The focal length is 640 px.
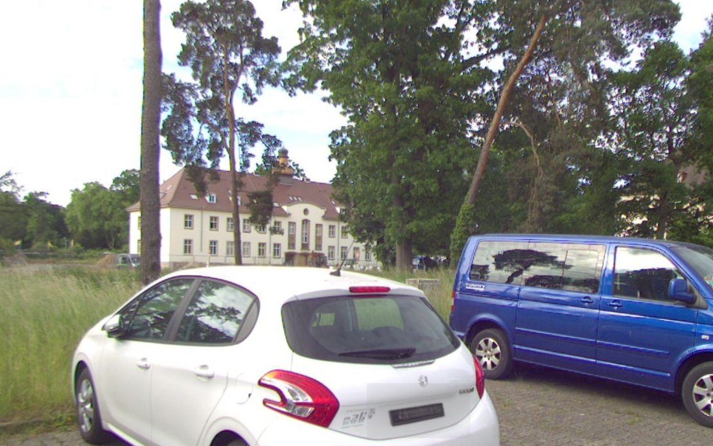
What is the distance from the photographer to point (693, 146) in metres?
47.5

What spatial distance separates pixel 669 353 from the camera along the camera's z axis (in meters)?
6.68

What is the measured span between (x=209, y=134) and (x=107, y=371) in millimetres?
48255

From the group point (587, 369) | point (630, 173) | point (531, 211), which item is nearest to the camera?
point (587, 369)

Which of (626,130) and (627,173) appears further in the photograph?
(626,130)

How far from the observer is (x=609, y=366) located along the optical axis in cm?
723

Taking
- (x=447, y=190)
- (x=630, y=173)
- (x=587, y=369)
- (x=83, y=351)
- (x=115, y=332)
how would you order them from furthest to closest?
1. (x=630, y=173)
2. (x=447, y=190)
3. (x=587, y=369)
4. (x=83, y=351)
5. (x=115, y=332)

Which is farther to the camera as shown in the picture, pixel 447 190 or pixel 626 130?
pixel 626 130

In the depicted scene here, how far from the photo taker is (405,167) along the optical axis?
127 ft

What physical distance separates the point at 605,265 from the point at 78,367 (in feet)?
18.6

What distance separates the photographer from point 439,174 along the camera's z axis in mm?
41692

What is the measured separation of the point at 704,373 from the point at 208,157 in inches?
1907

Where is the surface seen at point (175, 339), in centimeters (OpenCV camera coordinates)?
(-115, 72, 416)

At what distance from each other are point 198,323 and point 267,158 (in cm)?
4812

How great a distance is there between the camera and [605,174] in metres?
42.0

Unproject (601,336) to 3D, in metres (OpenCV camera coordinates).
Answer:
(2.86, 1.27, 7.30)

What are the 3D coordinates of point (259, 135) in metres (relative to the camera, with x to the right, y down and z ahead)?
(-7.42, -6.43, 50.74)

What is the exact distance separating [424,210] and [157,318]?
35.7 m

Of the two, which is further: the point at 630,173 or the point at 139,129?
the point at 630,173

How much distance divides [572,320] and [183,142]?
47.2 meters

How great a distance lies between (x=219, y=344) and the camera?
3.70 metres

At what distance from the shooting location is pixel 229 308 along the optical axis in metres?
3.79

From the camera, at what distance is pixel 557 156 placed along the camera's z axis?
1422 inches
